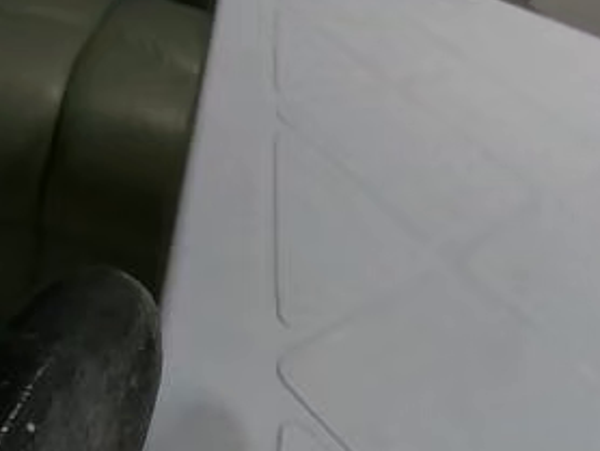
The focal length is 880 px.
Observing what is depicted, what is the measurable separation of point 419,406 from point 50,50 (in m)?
0.84

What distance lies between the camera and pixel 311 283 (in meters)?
0.28

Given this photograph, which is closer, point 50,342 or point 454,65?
point 50,342

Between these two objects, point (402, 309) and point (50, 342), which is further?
point (402, 309)

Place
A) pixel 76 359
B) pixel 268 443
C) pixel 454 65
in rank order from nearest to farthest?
1. pixel 76 359
2. pixel 268 443
3. pixel 454 65

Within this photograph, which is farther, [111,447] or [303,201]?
[303,201]

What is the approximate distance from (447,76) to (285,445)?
35.5cm

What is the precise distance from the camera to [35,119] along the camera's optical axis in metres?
0.94

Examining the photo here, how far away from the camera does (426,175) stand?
386mm

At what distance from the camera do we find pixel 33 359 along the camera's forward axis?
76 millimetres

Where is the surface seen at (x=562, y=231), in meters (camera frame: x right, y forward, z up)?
(0.119, 0.389, -0.003)

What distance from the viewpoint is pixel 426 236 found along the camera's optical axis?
0.34 meters

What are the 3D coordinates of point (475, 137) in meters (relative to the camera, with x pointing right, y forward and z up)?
(0.093, 0.455, 0.046)

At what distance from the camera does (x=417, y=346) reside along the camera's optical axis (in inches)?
10.68

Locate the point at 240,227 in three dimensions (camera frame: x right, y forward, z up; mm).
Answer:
(-19, 296, -1)

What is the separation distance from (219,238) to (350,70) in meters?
0.21

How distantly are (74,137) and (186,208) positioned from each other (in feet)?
2.27

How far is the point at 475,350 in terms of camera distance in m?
0.28

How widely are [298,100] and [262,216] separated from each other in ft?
0.38

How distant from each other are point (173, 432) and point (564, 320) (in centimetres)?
17.1

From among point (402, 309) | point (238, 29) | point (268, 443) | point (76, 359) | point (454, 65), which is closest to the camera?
point (76, 359)

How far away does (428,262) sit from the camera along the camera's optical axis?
32.1cm

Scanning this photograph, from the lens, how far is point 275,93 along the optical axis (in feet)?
1.32
